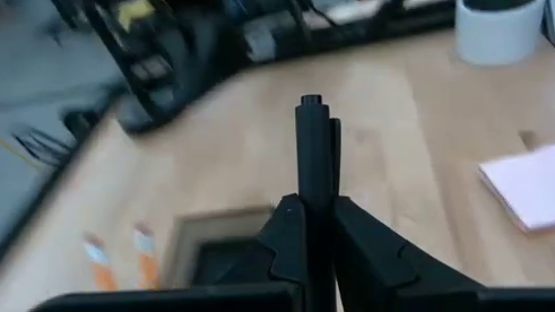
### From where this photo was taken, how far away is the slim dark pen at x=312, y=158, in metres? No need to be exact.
0.10 metres from the camera.

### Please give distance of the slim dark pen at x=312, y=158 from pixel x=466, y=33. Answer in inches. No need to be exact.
Close to 18 inches.

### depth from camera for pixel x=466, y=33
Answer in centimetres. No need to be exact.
Approximately 46 centimetres.

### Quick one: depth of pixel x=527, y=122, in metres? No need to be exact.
Maybe 0.39 metres.

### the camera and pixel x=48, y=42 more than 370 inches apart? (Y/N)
N

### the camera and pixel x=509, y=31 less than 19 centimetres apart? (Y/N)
N

